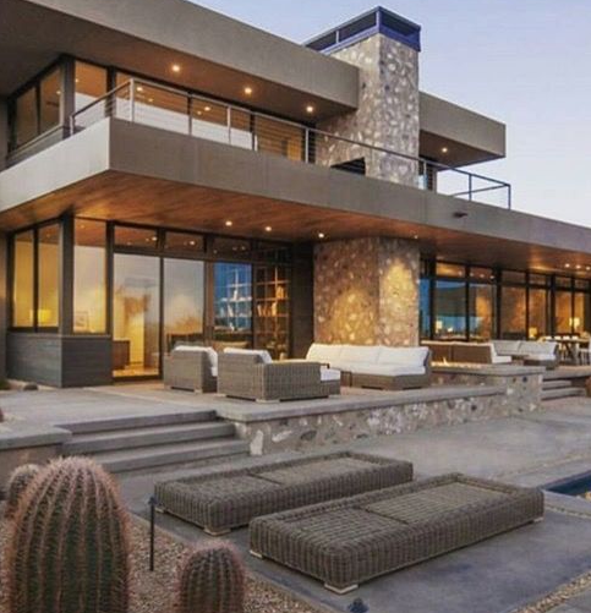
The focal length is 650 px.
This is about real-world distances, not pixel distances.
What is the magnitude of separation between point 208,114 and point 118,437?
25.6 feet

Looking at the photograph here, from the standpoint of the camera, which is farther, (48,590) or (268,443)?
(268,443)

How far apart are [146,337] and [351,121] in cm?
674

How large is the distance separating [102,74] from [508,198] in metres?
9.43

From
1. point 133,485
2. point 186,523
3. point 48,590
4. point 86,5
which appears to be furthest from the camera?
point 86,5

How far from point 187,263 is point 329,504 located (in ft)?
31.6

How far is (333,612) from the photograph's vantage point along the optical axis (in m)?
3.64

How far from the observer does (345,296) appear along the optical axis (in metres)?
14.9

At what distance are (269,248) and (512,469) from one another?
9.15m

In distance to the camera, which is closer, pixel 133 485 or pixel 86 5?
pixel 133 485

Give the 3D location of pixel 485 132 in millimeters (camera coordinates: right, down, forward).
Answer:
(5434, -4979, 18325)

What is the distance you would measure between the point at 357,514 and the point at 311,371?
5.04m

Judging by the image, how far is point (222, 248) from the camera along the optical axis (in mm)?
14456

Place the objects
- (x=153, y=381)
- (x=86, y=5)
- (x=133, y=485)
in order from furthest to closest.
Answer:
(x=153, y=381) → (x=86, y=5) → (x=133, y=485)

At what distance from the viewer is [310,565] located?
13.5ft

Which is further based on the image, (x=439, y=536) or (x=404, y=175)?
(x=404, y=175)

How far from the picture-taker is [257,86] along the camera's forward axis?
1325 centimetres

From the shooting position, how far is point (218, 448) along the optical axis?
308 inches

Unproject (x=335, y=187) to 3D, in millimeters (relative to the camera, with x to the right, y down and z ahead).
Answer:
(700, -2056, 11174)

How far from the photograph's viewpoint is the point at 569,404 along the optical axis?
1358 cm

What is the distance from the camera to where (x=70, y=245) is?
12.0 metres

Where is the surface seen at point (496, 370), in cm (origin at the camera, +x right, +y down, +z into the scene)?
(376, 119, 1222)

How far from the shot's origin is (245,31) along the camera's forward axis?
41.3 feet
